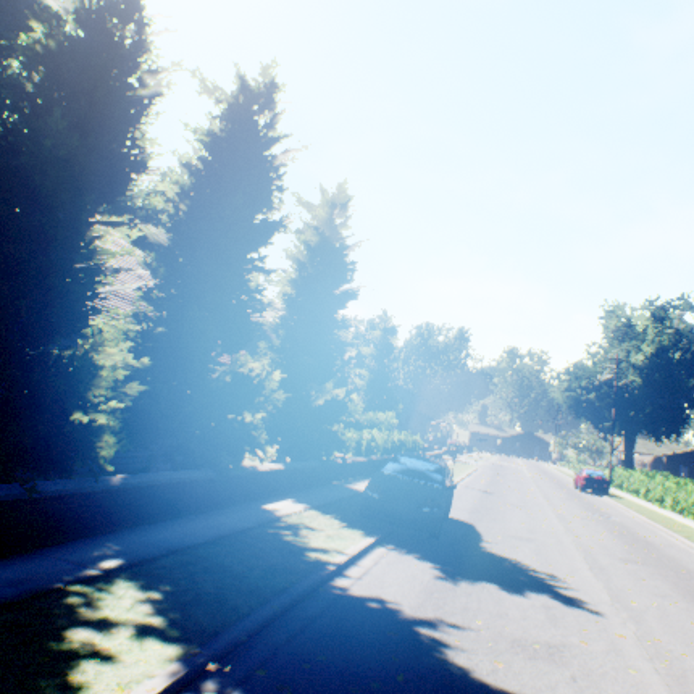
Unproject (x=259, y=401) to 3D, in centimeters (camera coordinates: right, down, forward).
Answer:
(-201, 119, 1260)

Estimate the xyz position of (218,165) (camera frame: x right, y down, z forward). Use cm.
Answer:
(-304, -442, 1235)

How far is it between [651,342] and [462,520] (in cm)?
5386

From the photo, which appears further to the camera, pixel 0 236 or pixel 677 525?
pixel 677 525

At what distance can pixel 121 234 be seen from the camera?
9409 mm

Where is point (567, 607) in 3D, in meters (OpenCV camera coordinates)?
(3.53, 4.09, 8.36)

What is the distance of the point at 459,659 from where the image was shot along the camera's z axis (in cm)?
592

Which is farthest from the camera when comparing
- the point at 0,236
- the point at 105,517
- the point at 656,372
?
the point at 656,372

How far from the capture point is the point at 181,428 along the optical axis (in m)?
11.5

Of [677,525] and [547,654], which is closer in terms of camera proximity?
[547,654]

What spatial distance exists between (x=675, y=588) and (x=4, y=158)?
14.6 metres

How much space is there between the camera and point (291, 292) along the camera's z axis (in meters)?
17.3

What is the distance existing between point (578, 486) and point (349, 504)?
1123 inches

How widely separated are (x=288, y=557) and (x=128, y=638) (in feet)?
11.7

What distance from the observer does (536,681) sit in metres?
5.61

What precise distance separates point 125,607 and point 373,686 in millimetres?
2649

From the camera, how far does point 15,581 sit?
20.0 feet

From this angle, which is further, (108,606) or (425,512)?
(425,512)

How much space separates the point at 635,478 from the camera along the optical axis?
38952mm

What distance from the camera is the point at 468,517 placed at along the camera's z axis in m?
16.3

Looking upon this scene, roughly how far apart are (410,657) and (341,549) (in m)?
3.77

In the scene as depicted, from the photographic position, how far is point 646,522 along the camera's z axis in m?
23.2

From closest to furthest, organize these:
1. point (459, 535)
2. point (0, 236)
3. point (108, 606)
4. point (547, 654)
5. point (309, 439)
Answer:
point (108, 606)
point (547, 654)
point (0, 236)
point (459, 535)
point (309, 439)
